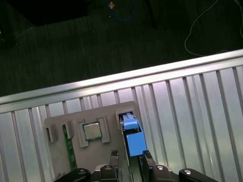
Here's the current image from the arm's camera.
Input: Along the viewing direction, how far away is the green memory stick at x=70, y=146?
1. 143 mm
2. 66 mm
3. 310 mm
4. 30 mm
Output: 3
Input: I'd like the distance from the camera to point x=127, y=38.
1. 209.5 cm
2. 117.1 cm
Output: 2
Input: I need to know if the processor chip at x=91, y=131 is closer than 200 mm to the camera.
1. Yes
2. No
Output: 2
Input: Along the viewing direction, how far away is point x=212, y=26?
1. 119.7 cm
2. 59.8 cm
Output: 1
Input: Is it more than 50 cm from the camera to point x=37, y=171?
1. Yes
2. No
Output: 2
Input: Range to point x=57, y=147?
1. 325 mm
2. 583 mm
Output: 1
